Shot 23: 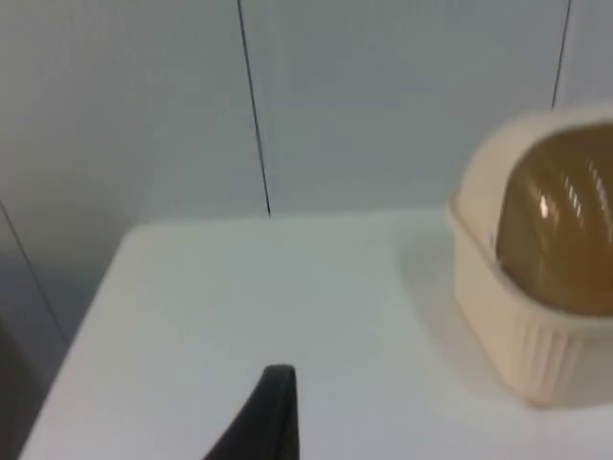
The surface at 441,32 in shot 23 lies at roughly 72.7cm from the camera.
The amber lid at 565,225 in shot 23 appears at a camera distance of 50.0cm.
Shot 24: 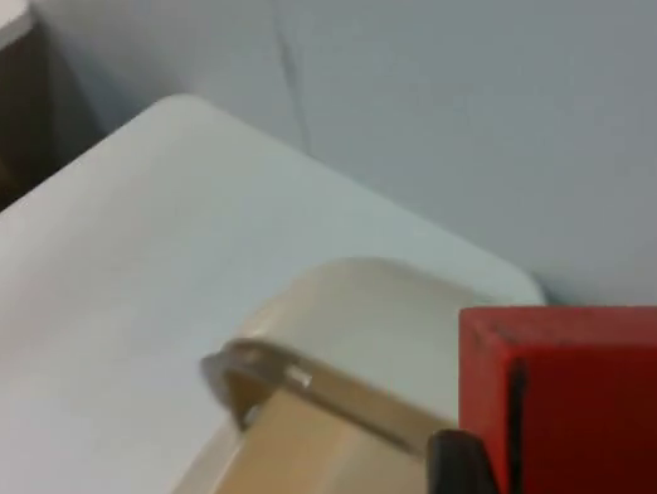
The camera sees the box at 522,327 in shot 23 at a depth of 50.9cm.
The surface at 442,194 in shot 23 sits 86.7cm from the camera.
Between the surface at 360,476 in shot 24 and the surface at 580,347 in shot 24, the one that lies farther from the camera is the surface at 360,476 in shot 24.
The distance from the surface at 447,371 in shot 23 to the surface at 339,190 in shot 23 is 34.7cm.
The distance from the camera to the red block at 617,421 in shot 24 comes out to 10.1cm.
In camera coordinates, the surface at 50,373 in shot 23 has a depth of 110.1cm.
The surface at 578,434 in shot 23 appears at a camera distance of 52.7cm.
